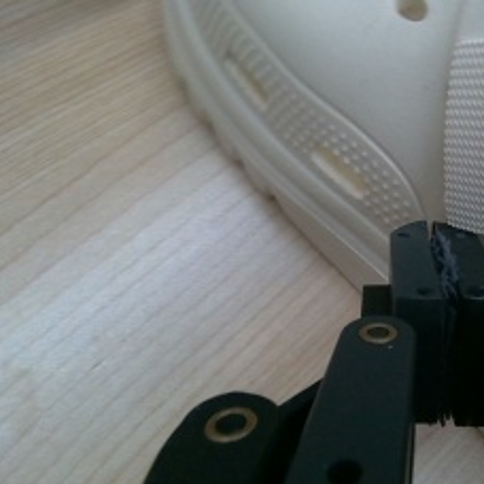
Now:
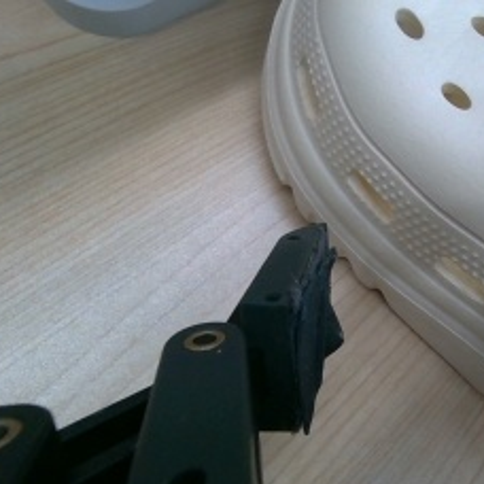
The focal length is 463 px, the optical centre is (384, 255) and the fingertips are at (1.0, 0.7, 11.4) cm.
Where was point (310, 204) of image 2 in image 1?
[201, 99]
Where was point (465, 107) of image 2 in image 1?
out of view
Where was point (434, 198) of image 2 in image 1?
[298, 69]
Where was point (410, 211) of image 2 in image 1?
[280, 89]
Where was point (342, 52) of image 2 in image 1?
out of view
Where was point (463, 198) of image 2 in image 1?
[326, 66]
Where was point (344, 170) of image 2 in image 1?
[221, 51]
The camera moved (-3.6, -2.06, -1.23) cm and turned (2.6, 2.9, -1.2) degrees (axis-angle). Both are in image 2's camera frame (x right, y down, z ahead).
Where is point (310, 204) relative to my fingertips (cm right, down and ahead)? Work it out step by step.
Match in image 1: (201, 99)
Lens distortion: small
Corrected for the turn = (201, 99) rotated by (-2.6, -2.9, 1.2) degrees = (179, 115)
Shift in x = 179 - 310 = -131 px
Pixels from centre = 179 - 384 = -205 px
Depth = (focal length * move right - pixels from centre * move ahead) / shift = (463 * (-3.6) - (-205) * (-1.23)) / (-131) = (-1666.8 - 252.15) / (-131) = -1918.95 / (-131) = 14.6 cm
Right of the camera = (x - centre x) * depth / focal length = (310 - 384) * 14.6 / 463 = -2.3 cm
Down from the camera = (y - centre y) * depth / focal length = (204 - 255) * 14.6 / 463 = -1.6 cm
Offset = (right, down, depth) - fingertips = (-2.3, -1.6, 14.6) - (1.0, 0.7, 11.4) = (-3.3, -2.3, 3.2) cm
Would closing now pinch that exact spot? no
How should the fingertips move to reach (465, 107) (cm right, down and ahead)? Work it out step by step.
Match in image 1: out of view, so can't triangulate
Depth by eye ≈ 12.3 cm
Right of the camera = (x - centre x) * depth / focal length = (465 - 384) * 12.3 / 463 = 2.2 cm
Down from the camera = (y - centre y) * depth / focal length = (107 - 255) * 12.3 / 463 = -3.9 cm
Offset = (right, down, depth) - fingertips = (2.2, -3.9, 12.3) - (1.0, 0.7, 11.4) = (1.2, -4.6, 0.9) cm
Would closing now pinch that exact spot? no
